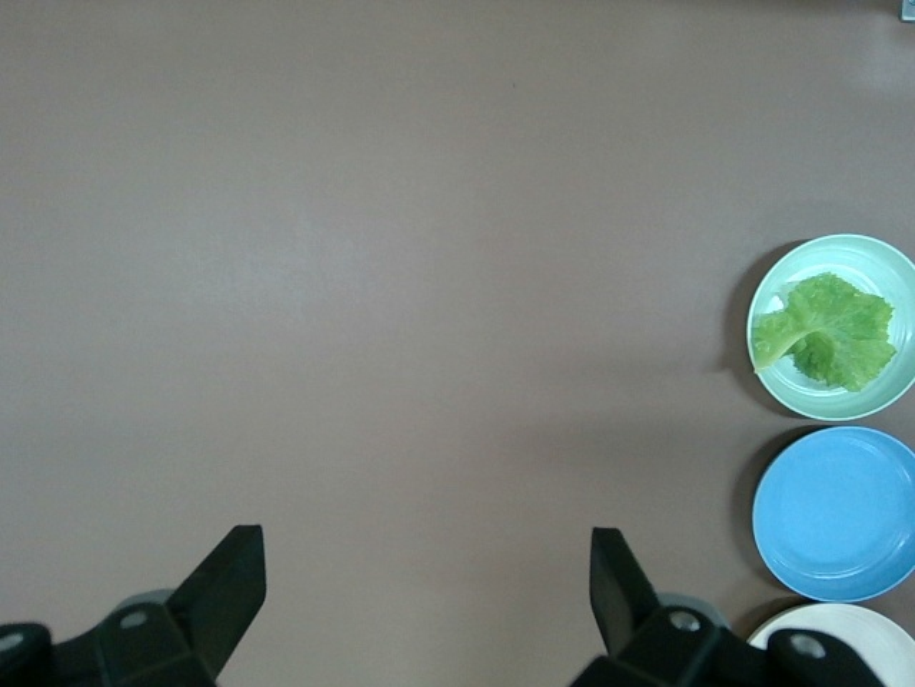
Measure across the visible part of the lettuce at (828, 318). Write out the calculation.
Real size ≈ 11.4 cm
Edge pixels: (815, 379), (837, 277)
Size in pixels = √((837 - 815)² + (379 - 277)²) = 104 px
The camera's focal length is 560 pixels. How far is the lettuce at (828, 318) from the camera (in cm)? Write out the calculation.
Distance from the camera = focal length · real size / size in pixels = 560 · 11.4 / 104 = 61.4 cm
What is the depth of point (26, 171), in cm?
60.9
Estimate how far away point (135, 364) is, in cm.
62.5
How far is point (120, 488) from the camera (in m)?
0.637
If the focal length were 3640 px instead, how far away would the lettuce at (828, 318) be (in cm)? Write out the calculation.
Distance from the camera = focal length · real size / size in pixels = 3640 · 11.4 / 104 = 399.0 cm
